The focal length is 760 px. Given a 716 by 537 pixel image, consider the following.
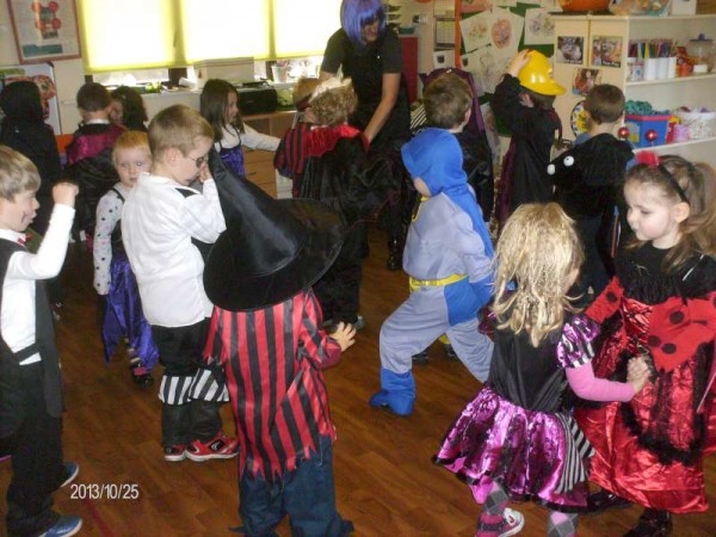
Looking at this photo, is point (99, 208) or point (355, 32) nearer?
point (99, 208)

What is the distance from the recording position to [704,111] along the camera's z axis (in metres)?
5.02

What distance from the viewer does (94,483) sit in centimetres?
271

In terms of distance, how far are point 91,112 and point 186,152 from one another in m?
1.49

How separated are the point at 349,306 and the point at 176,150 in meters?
1.67

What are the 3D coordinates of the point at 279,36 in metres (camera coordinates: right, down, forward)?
(-0.69, -2.06, 6.79)

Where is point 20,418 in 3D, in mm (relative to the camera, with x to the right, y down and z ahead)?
(-947, 421, 2146)

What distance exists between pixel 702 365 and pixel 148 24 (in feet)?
17.6

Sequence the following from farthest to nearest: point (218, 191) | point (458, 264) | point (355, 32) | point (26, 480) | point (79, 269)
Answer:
point (79, 269) → point (355, 32) → point (458, 264) → point (26, 480) → point (218, 191)

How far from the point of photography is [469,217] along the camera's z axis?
9.12 ft

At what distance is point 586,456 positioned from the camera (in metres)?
2.16

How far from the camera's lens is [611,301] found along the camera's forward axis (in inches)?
88.3

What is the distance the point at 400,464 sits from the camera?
2748mm

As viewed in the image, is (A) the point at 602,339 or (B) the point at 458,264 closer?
(A) the point at 602,339

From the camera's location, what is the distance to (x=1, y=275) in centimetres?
204

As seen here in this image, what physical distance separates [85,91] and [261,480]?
7.54 feet

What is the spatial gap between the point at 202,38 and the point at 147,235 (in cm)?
444

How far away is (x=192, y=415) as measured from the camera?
9.21 feet

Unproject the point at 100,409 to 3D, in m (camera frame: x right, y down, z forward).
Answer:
(-1.09, 0.60, 3.25)

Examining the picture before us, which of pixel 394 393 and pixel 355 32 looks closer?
pixel 394 393

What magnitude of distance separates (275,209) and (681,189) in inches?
44.1

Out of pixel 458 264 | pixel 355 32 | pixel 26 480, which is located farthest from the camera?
pixel 355 32

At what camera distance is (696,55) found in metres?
4.89
